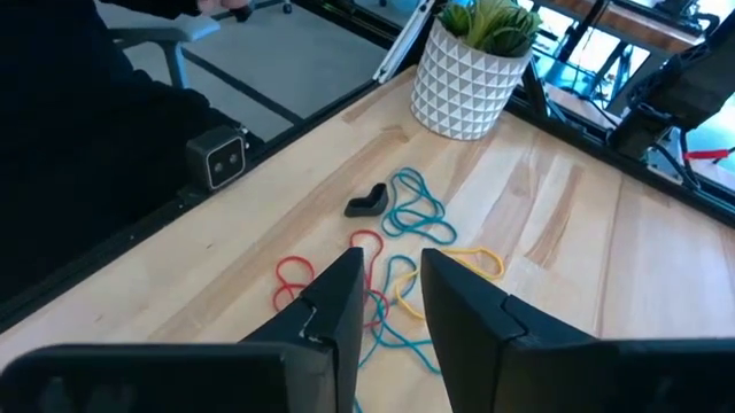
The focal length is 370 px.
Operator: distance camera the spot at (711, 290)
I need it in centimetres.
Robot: 42.6 cm
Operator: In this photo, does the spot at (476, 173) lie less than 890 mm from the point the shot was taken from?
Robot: yes
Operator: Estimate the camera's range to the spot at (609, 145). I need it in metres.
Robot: 0.565 m
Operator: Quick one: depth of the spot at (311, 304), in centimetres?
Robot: 7.0 cm
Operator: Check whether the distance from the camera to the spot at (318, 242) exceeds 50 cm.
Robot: no
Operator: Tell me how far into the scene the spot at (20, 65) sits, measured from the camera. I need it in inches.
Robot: 18.2 in
